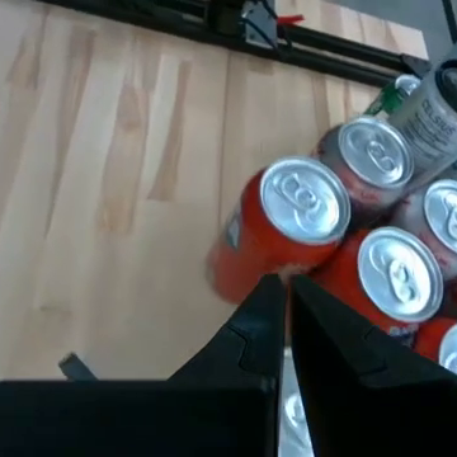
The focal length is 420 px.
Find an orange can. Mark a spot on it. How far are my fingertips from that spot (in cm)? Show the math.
Where the fingertips would meet: pixel (296, 295), depth: about 10.9 cm
Orange can: pixel (380, 273), depth: about 22.6 cm
Forward = object depth - fingertip depth = 22.6 - 10.9 = 11.7 cm
Right of the fingertips: about 5.7 cm
Down from the fingertips: about 0.8 cm
Straight-line distance = sqrt(forward^2 + right^2 + down^2) = sqrt(11.7^2 + 5.7^2 + 0.8^2) = 13.0 cm
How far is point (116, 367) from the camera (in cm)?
40.9
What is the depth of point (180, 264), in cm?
47.3
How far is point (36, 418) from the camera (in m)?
0.04
